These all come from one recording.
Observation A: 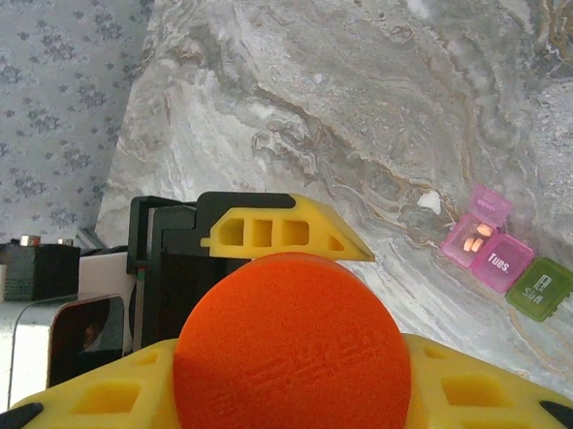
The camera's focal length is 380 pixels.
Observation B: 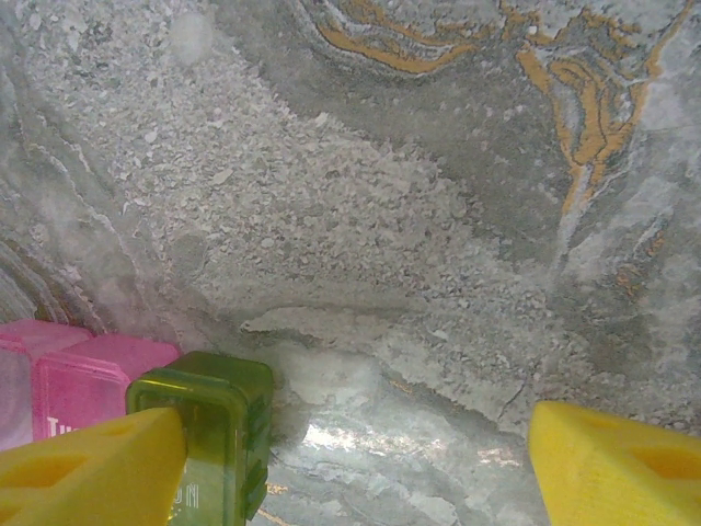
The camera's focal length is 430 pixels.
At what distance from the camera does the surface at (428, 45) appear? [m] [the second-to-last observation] About 0.339 m
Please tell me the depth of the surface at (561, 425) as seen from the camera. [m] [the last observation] About 0.081 m
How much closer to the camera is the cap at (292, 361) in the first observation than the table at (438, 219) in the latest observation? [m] 0.027 m
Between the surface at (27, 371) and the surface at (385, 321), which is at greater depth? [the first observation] The surface at (27, 371)
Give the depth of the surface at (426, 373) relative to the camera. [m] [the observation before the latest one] About 0.072 m
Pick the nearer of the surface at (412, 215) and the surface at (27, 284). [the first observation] The surface at (27, 284)
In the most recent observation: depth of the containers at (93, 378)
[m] About 0.102 m
